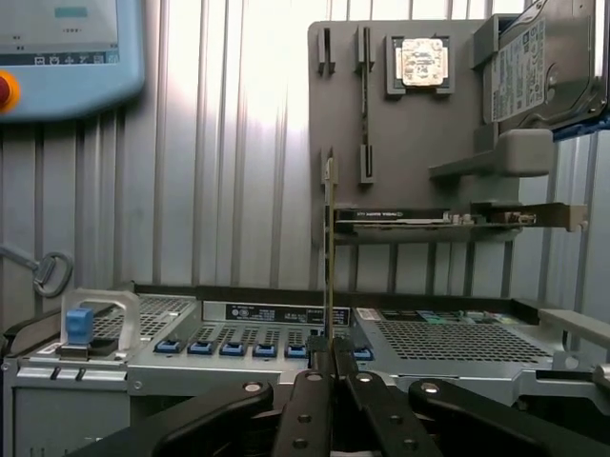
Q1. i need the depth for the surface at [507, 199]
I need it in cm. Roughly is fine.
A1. 37 centimetres.

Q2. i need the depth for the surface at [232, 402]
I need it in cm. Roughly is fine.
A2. 9 centimetres.

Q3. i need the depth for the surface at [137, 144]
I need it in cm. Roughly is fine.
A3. 37 centimetres.

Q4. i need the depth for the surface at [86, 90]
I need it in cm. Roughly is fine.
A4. 33 centimetres.

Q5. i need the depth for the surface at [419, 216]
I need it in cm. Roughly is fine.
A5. 30 centimetres.

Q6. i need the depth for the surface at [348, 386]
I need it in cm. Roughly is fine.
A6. 11 centimetres.

